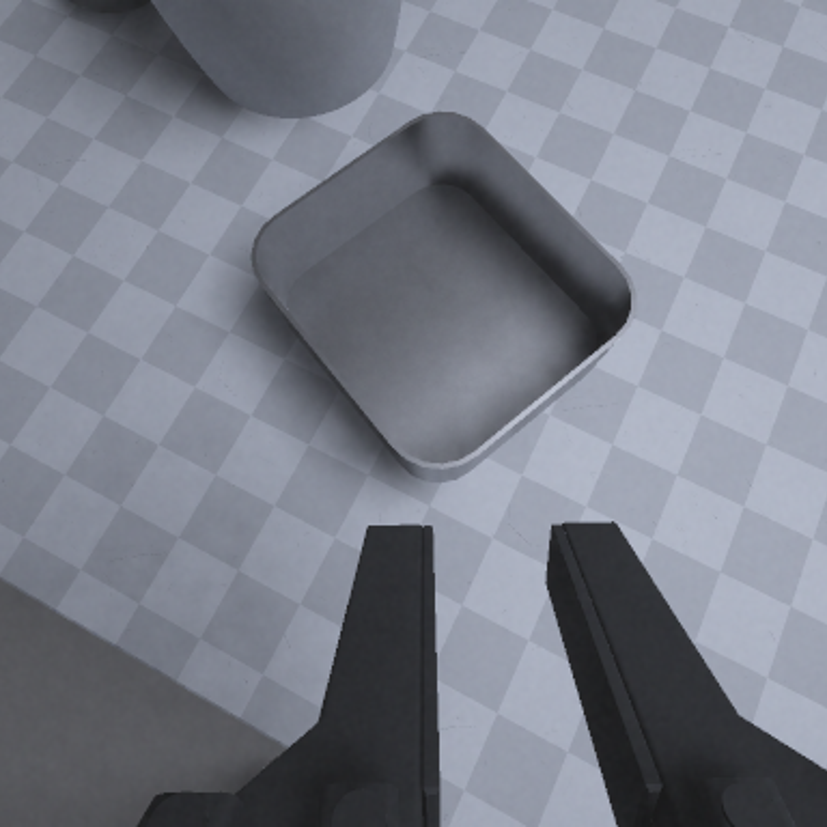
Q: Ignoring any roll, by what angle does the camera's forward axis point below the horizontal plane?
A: Approx. 76°
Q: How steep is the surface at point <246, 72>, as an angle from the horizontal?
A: Approx. 80°
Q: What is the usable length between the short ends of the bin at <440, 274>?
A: Approx. 5.6 inches
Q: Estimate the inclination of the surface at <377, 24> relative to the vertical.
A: Approx. 10°
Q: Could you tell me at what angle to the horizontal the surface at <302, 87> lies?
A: Approx. 78°
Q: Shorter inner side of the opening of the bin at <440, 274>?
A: Approx. 5.0 inches
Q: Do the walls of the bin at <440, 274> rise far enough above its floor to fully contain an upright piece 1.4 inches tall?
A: Yes
